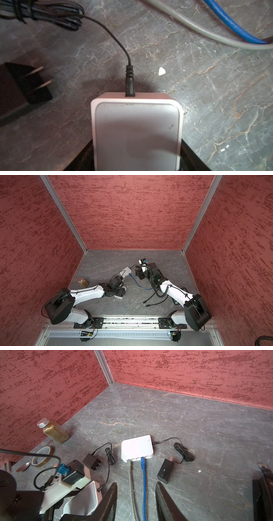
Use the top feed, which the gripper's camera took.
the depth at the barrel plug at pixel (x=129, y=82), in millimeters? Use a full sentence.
The barrel plug at pixel (x=129, y=82) has a depth from the camera of 78 mm.

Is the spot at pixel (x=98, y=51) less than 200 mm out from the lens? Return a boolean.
True

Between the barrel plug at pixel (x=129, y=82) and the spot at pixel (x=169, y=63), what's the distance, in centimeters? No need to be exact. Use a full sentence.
The distance from the barrel plug at pixel (x=129, y=82) to the spot at pixel (x=169, y=63) is 6 cm.

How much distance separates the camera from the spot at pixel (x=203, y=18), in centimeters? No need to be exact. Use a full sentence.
The spot at pixel (x=203, y=18) has a depth from the camera of 12 cm.

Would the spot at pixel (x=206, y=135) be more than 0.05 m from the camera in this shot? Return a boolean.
True

